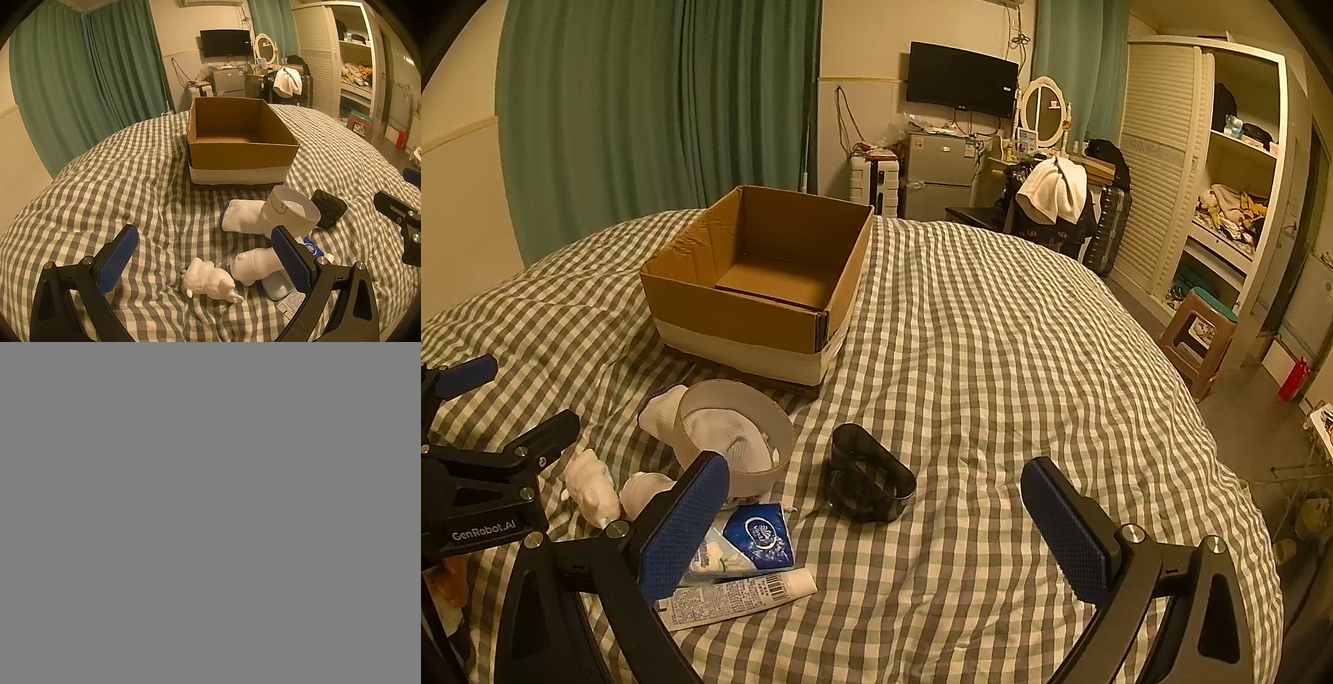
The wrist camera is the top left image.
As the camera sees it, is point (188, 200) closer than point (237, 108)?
Yes

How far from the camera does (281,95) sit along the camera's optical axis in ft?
3.816

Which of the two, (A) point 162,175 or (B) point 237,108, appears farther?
(B) point 237,108

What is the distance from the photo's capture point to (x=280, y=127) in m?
0.294

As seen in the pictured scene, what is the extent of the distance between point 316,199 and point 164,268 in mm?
261

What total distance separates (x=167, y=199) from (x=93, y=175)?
0.141 meters

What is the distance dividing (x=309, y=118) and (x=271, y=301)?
0.661 meters

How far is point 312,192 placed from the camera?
0.909 ft

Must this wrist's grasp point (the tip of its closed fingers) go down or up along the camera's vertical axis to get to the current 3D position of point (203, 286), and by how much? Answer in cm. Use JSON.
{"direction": "down", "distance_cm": 9.4}

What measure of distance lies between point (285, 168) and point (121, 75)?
7.950 ft

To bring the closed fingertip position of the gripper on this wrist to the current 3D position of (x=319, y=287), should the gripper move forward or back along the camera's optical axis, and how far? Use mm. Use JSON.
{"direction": "back", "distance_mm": 87}

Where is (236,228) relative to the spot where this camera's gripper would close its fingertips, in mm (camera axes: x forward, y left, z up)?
(84, -45, -33)

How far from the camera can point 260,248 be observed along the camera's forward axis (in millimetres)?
188

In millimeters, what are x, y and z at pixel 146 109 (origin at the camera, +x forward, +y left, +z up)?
(2090, 832, 1019)

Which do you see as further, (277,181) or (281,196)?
(277,181)

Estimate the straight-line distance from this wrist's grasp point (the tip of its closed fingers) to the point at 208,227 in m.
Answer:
0.126

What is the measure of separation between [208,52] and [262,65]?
816 millimetres

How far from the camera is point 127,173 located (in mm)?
284

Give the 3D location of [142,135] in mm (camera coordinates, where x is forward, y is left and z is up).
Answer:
(450, 185, 135)

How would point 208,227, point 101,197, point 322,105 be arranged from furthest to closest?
point 322,105, point 208,227, point 101,197

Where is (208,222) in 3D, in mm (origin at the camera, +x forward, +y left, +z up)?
(256, -7, -68)

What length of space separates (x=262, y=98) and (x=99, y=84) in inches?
83.99

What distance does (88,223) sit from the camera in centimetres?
15.9

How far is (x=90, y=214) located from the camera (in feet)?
0.551

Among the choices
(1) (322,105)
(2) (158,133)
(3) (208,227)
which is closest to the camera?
(3) (208,227)

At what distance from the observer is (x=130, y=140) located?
16.59 inches

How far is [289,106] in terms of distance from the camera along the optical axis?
25.86 inches
